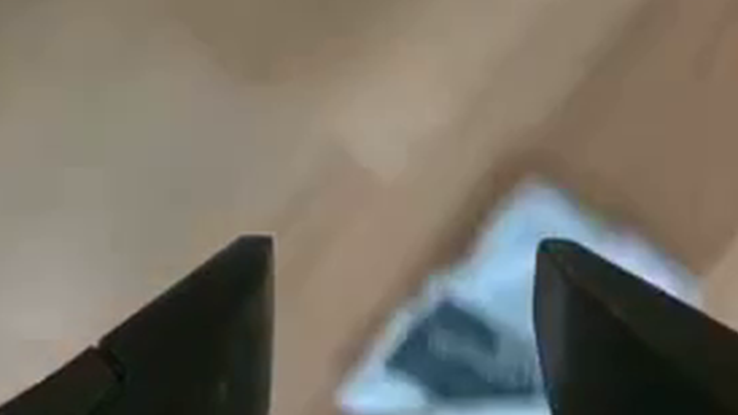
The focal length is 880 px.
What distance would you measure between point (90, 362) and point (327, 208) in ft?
0.243

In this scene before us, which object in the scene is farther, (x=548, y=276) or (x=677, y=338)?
(x=548, y=276)

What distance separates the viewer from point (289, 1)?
5.02 inches

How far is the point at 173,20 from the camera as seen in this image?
0.127 metres

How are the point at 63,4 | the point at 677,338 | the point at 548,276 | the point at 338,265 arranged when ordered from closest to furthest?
the point at 677,338 < the point at 548,276 < the point at 63,4 < the point at 338,265

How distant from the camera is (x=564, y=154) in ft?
0.469

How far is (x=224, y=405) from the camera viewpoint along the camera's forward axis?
81 mm

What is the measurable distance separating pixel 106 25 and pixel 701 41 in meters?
0.091

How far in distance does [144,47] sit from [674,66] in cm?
8.2

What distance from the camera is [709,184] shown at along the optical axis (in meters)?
0.147

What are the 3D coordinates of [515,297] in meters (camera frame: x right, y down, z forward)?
(0.025, 0.015, 0.153)

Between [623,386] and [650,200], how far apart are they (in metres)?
0.071

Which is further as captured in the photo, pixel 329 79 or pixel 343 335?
pixel 343 335

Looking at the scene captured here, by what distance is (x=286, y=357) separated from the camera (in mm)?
157

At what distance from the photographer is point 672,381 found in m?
0.074

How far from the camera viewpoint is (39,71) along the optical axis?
129 mm

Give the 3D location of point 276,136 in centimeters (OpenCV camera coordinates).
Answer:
(-1.5, -1.1, 13.7)

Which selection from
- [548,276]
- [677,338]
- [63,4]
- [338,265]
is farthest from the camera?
[338,265]

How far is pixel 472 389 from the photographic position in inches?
6.30

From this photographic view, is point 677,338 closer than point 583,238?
Yes

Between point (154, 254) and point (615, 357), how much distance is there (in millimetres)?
85

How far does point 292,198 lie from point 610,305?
0.220 feet

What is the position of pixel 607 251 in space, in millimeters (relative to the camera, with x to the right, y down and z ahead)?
(40, 7, 152)
